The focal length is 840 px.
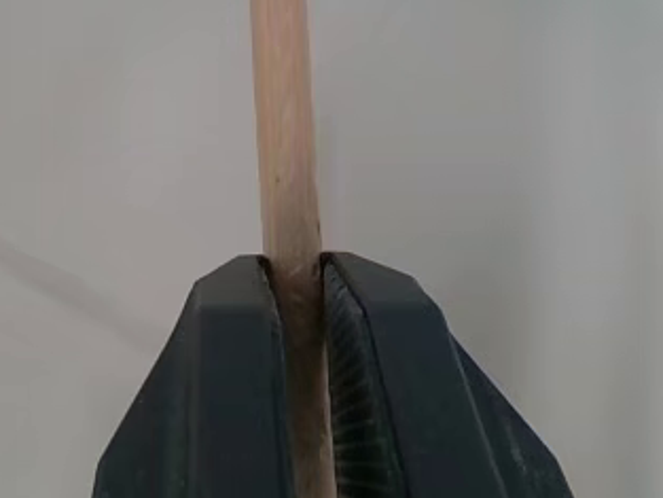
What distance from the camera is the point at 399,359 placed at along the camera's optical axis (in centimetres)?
7.2

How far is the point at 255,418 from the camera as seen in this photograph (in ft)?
0.212

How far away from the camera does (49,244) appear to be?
19.2 cm

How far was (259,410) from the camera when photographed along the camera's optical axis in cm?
6.5

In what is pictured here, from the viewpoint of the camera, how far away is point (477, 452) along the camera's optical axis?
66mm

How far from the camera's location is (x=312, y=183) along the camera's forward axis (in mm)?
100

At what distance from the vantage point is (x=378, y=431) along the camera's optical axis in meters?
0.068

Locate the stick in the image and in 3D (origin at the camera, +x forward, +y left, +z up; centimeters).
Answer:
(280,68), at (10.2, 0.6, 2.2)
